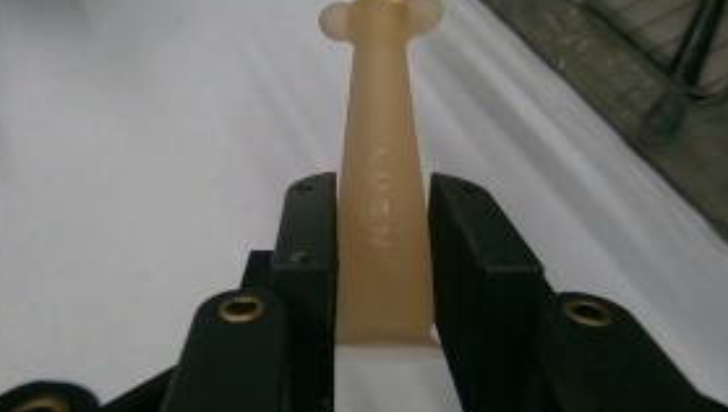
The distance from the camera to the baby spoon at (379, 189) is 8.3 centimetres.
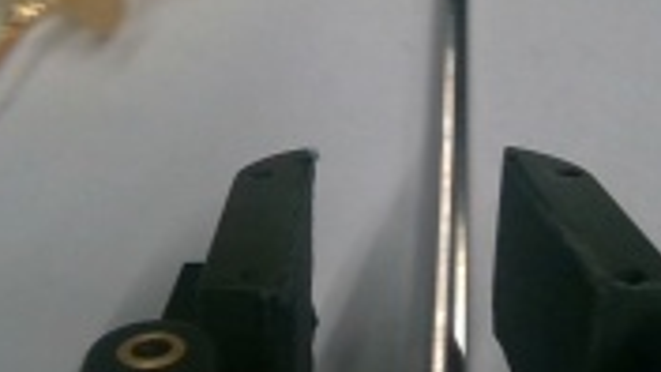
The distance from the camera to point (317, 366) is 11.8 centimetres.
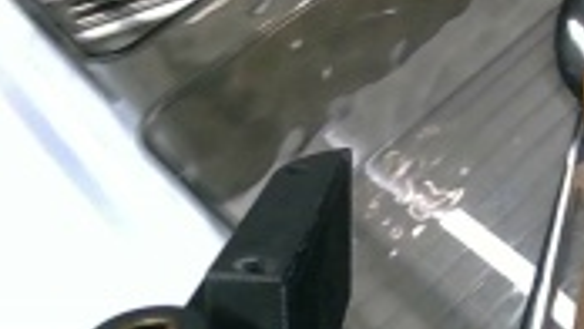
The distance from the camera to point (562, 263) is 21.1 centimetres.
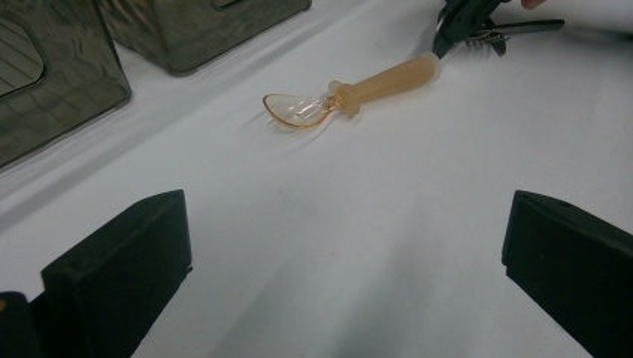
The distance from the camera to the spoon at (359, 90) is 19.7 centimetres.
